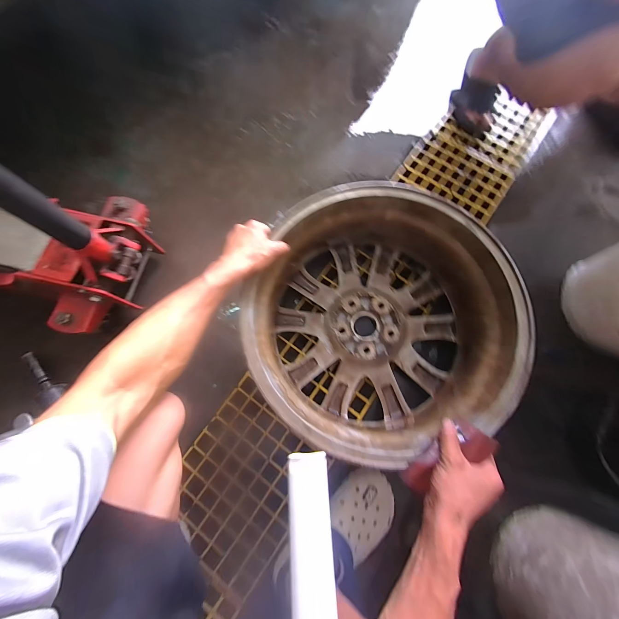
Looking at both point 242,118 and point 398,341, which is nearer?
point 398,341

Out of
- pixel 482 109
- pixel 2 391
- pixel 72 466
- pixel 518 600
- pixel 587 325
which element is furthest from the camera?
pixel 482 109

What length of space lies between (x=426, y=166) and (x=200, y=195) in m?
0.639

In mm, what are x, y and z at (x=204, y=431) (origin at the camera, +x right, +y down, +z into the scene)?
(-236, 273, 598)

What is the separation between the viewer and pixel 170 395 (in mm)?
378

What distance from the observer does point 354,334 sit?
596 mm

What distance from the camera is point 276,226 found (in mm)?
495

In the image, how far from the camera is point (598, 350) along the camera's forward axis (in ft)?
1.758

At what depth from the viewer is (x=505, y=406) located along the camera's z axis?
40.1 cm

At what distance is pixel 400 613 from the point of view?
0.998ft

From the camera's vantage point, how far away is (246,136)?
76.7cm

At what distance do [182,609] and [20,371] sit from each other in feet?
2.338

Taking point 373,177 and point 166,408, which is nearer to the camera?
point 166,408

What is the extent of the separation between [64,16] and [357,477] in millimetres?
1382

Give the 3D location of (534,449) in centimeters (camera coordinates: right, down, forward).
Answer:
(53.7, 33.5, 63.9)

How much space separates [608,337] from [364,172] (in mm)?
676

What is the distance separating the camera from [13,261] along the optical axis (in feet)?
1.810

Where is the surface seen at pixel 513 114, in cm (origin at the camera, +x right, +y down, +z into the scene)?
(59.7, -57.1, 78.2)

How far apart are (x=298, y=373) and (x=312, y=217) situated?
1.072ft

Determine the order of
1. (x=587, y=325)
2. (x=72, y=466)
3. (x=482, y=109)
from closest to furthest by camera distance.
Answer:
1. (x=72, y=466)
2. (x=587, y=325)
3. (x=482, y=109)

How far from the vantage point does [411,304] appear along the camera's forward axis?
2.051 feet

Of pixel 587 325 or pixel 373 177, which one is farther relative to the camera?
pixel 373 177

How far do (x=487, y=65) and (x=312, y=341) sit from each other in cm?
80.6
